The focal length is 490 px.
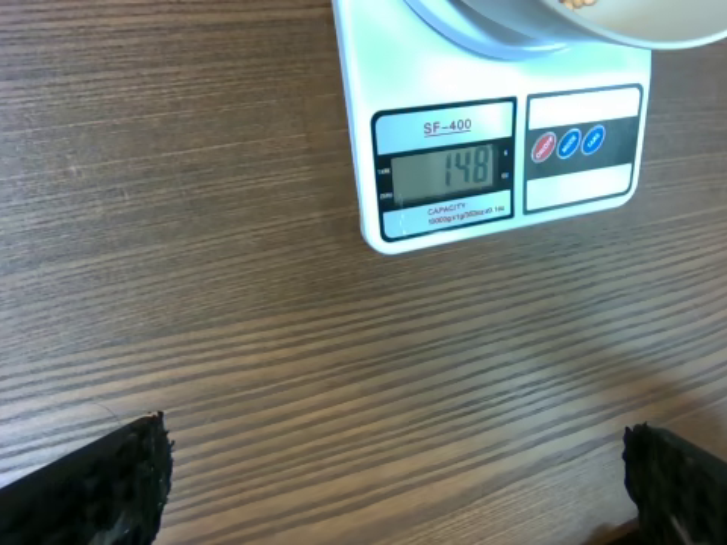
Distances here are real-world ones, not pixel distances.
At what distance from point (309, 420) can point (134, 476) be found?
0.16 meters

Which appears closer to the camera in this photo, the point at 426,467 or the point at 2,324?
the point at 2,324

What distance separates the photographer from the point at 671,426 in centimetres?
32.4

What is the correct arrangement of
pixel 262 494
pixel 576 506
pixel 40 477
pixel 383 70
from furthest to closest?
1. pixel 576 506
2. pixel 262 494
3. pixel 383 70
4. pixel 40 477

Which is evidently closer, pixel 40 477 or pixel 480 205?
pixel 40 477

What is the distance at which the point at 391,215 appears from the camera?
211 millimetres

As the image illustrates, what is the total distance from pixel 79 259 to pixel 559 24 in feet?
0.61

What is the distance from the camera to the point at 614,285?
0.28 metres

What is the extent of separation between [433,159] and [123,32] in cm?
12.4

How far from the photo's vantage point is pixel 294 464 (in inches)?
9.69

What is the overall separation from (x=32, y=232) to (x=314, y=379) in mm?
127

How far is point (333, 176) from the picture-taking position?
21.7cm

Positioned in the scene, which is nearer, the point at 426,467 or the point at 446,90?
the point at 446,90

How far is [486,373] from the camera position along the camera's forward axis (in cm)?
26.7

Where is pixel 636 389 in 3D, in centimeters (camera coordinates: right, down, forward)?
(17.9, 7.7, 30.5)

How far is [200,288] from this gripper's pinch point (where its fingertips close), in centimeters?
14.3

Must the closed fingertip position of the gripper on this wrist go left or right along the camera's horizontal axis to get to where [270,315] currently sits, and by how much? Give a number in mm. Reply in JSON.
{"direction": "left", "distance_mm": 49}

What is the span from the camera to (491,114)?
208 millimetres

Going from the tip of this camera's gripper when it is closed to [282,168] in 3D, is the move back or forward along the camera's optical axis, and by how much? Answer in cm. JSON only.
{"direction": "forward", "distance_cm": 11.5}

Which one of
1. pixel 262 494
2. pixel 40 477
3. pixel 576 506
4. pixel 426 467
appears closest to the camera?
pixel 40 477

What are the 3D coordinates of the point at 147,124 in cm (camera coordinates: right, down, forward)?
(-8.0, -5.6, 19.3)

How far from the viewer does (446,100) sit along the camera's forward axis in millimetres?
200

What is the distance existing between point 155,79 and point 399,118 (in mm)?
92

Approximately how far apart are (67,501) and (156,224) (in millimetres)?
145

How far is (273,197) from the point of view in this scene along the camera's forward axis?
0.21m

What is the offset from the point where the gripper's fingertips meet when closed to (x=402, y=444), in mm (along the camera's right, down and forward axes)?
(13, 58, 167)

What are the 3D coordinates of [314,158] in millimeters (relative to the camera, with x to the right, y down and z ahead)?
(-20, -49, 213)
